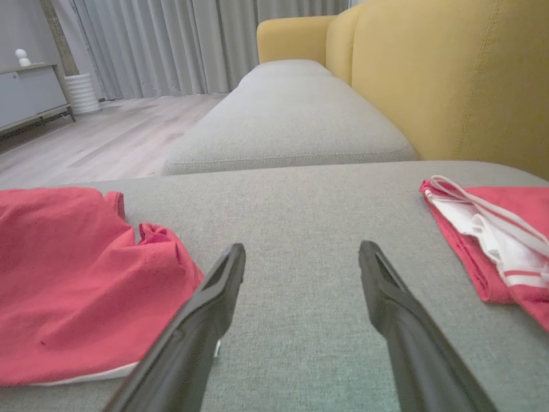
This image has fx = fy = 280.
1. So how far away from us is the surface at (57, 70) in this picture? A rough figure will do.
259 cm.
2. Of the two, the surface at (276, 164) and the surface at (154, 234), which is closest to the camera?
The surface at (154, 234).
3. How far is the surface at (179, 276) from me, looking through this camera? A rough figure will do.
18 cm.
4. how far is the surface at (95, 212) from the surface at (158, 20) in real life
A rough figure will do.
383 cm.
